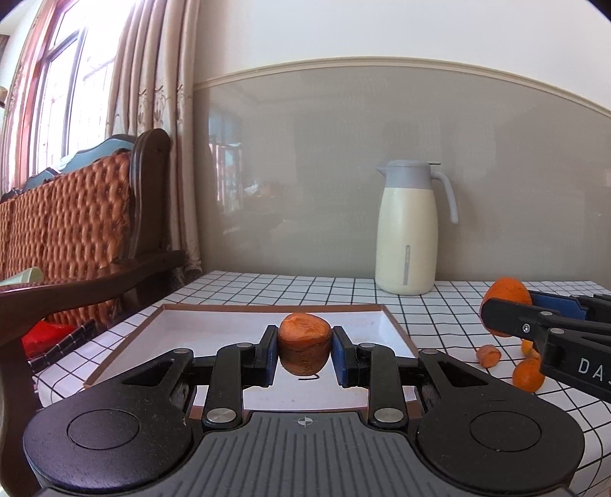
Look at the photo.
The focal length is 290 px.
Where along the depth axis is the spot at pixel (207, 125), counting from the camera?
Roughly 711 millimetres.
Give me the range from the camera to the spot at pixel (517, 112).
518 millimetres, roughly.
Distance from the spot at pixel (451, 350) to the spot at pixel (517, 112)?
About 659 millimetres.
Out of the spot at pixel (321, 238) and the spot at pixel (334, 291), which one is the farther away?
The spot at pixel (321, 238) sits farther back.
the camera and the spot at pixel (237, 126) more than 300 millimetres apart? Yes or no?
Yes.
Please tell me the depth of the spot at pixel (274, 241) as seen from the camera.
741 millimetres, roughly.
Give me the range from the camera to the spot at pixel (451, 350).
It's 343 millimetres away.
